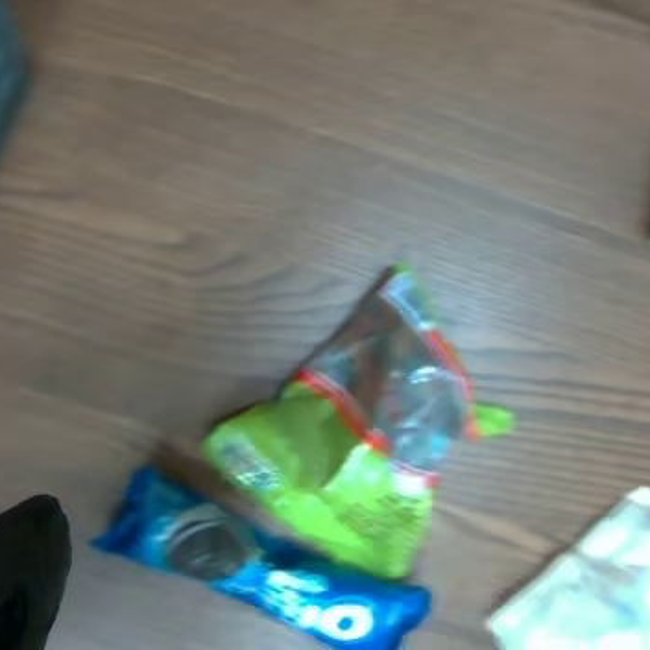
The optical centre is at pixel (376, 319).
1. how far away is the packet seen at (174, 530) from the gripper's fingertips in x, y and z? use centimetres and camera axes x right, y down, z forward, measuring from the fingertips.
[-11.1, 8.3, 23.7]
